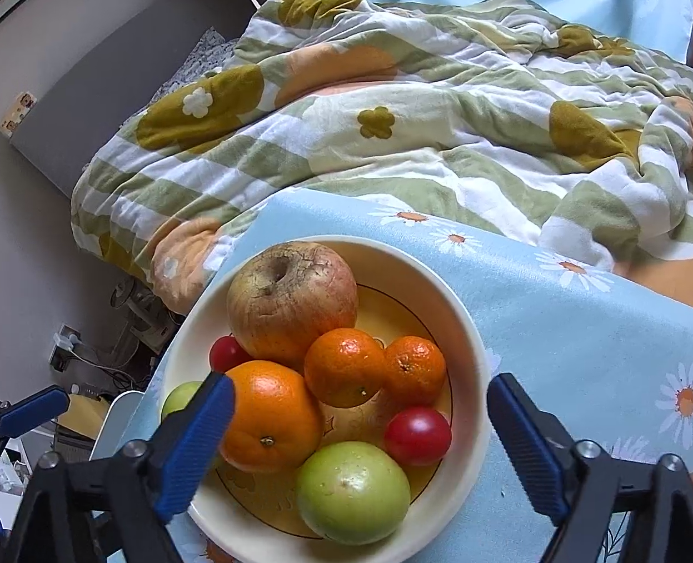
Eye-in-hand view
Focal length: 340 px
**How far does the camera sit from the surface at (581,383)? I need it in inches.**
Estimated at 6.1 in.

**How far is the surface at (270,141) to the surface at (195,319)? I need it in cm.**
Straight line: 47.4 cm.

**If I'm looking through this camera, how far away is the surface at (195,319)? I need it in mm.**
The depth is 218 mm.

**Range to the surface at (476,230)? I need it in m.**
Its depth is about 0.245 m.

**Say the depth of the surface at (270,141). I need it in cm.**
Close to 59.3 cm.

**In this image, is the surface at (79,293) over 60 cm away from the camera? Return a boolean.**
True

